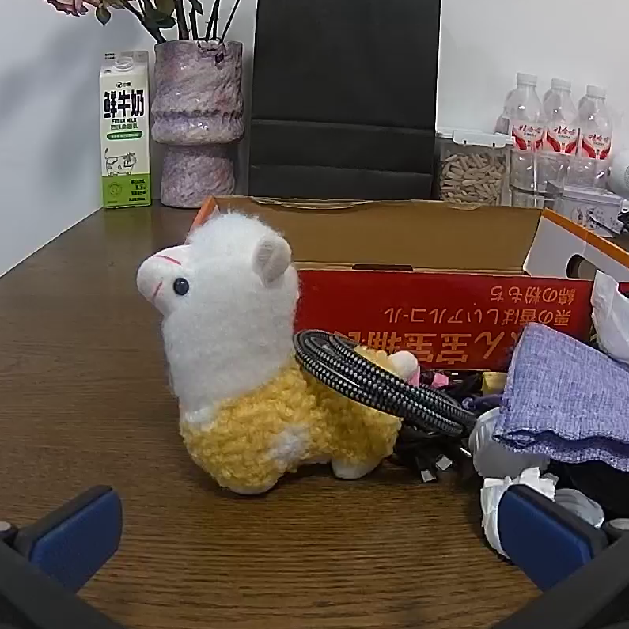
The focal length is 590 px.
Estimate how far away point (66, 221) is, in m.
0.94
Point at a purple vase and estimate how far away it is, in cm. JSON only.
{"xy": [198, 112], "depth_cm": 75.3}
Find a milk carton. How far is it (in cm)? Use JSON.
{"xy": [124, 73], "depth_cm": 75.3}
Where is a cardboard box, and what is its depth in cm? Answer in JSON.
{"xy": [441, 281], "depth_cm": 33.1}
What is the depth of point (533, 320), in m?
0.35
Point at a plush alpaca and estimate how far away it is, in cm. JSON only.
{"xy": [256, 420], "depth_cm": 23.8}
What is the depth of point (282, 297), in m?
0.23
